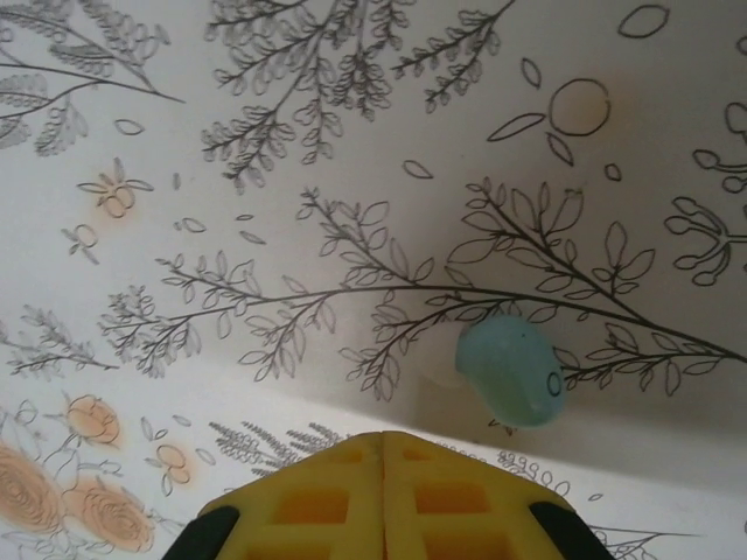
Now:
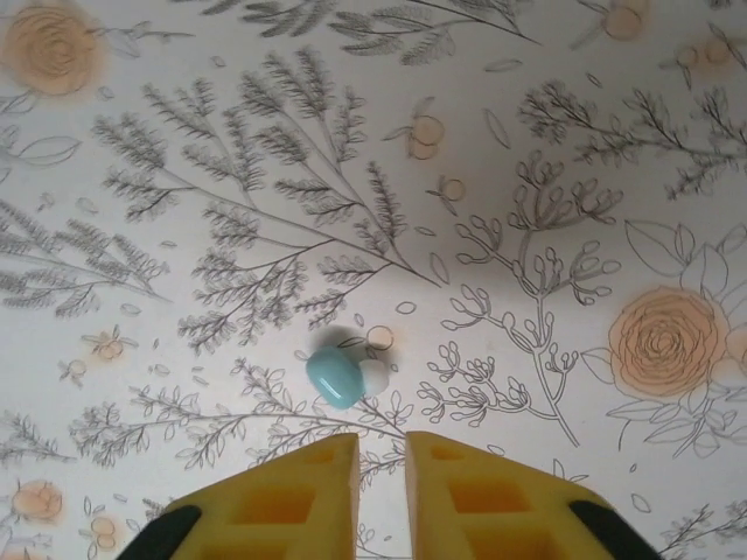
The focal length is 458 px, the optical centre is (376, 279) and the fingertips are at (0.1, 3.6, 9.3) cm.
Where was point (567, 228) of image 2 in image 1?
out of view
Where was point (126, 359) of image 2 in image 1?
[143, 215]
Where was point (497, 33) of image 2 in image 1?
out of view
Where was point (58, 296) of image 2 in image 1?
[32, 124]
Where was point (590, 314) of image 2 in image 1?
out of view
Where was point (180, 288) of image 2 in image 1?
[192, 72]
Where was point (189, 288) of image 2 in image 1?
[206, 69]
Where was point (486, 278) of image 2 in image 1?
out of view
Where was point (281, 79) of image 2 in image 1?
out of view
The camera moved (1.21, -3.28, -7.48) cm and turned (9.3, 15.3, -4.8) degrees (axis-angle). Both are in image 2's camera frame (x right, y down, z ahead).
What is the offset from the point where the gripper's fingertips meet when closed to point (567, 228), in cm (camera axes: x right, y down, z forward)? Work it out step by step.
Match in image 1: out of view, so can't triangulate
Depth ~ 14.8 cm
Right of the camera = (x - centre x) * depth / focal length = (567 - 376) * 14.8 / 458 = 6.2 cm
Down from the camera = (y - centre y) * depth / focal length = (228 - 279) * 14.8 / 458 = -1.6 cm
Offset = (right, down, depth) - fingertips = (6.2, -1.6, 14.8) - (0.1, 3.6, 9.3) = (6.1, -5.2, 5.5) cm
Would closing now pinch that exact spot? no
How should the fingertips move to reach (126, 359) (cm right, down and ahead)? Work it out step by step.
Match in image 1: (143, 215)
Lens distortion: small
Without the rotation = (143, 215) rotated by (-9.3, -15.3, 4.8) degrees = (-30, 256)
Shift in x = -30 - 126 = -156 px
Pixels from centre = -30 - 376 = -406 px
Depth = (focal length * move right - pixels from centre * move ahead) / shift = (458 * 1.21 - (-406) * (-7.48)) / (-156) = (554.18 - 3036.88) / (-156) = -2482.7 / (-156) = 15.9 cm
Right of the camera ~ -8.8 cm
Down from the camera ~ 2.8 cm
Offset = (right, down, depth) - fingertips = (-8.8, 2.8, 15.9) - (0.1, 3.6, 9.3) = (-8.9, -0.8, 6.6) cm
Would closing now pinch that exact spot? no
